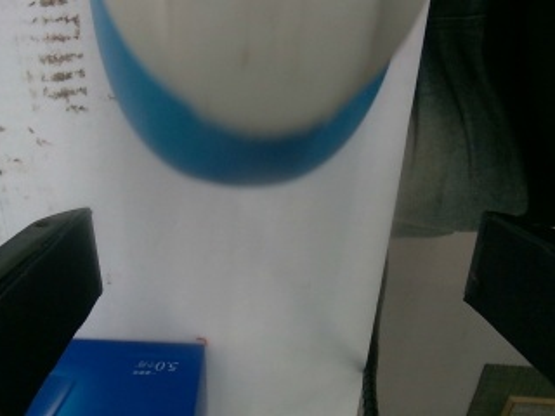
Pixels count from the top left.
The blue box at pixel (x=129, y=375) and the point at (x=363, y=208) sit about 218 millimeters from each other.
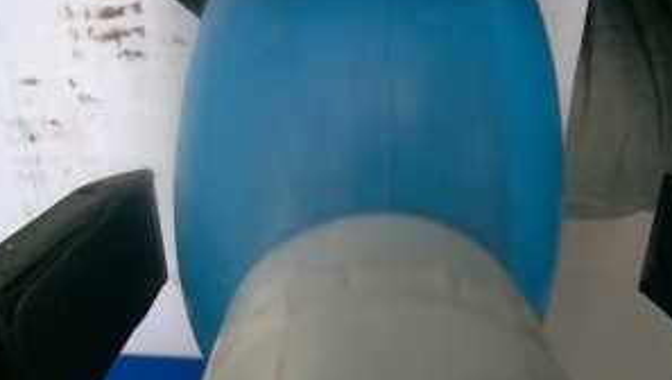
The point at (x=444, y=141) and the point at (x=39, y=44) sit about 256 millimeters from each other.
